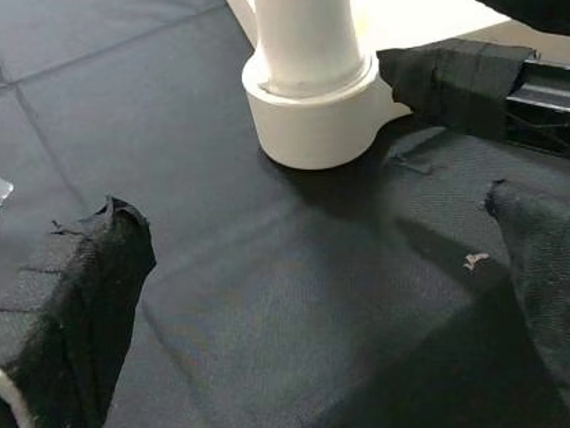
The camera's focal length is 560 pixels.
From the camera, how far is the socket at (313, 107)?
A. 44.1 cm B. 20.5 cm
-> B
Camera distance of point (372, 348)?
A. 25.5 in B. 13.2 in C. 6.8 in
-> C
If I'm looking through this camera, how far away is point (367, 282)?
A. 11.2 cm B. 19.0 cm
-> B
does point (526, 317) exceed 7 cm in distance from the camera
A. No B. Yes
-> B
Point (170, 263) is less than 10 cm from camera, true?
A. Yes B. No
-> B
